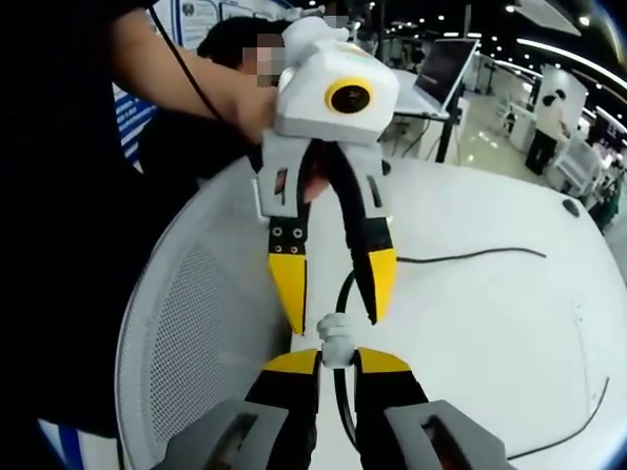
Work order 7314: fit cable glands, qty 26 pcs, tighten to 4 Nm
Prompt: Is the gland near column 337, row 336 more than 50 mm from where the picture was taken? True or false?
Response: true

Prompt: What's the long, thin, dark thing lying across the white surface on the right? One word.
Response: Cable

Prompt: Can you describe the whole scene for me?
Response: Two grippers with yellow-tipped jaws meet over a pale surface, and the lower one holds a small whitish fitting with a dark cable by it. Someone's hand is on the upper gripper, which has a white housing with a yellow-ringed lens. Behind are other people, a screen and a brightly lit indoor space with a dark ceiling.

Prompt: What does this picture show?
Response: A small whitish fitting gripped in yellow-tipped jaws, with a second hand-held gripper reaching toward it over a pale surface.

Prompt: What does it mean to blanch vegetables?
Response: Boil briefly, then chill in ice water

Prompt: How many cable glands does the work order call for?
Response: It calls for 26 pcs.

